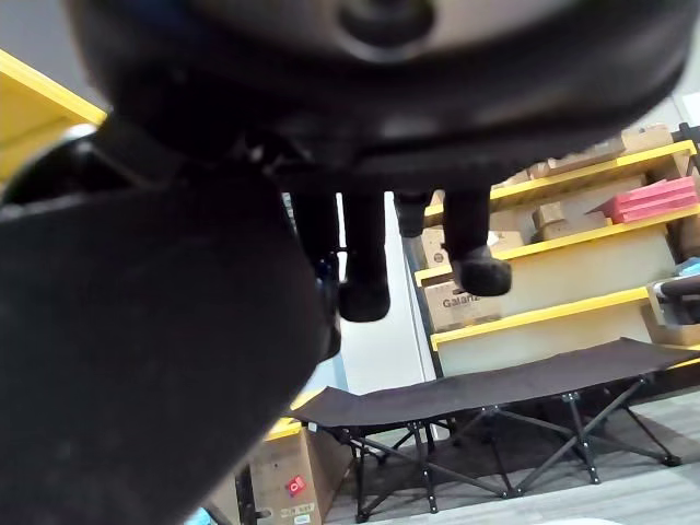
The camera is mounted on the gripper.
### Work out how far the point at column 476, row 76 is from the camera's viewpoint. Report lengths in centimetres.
4.5cm

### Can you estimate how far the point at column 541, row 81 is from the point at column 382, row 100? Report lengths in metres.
0.022m

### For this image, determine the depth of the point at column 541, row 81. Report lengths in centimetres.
4.5cm

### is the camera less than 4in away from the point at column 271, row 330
yes

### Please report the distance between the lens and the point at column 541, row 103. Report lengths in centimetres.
4.7cm

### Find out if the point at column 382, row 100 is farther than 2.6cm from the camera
yes

